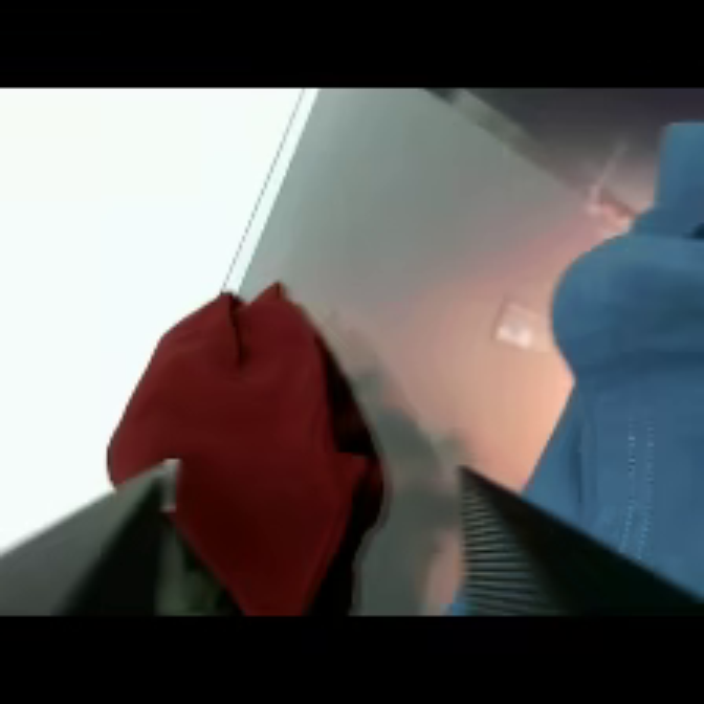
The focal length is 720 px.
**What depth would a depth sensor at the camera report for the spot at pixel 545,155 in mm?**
356

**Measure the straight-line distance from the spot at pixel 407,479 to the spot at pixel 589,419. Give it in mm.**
110

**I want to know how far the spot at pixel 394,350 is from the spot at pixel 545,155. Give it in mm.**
127

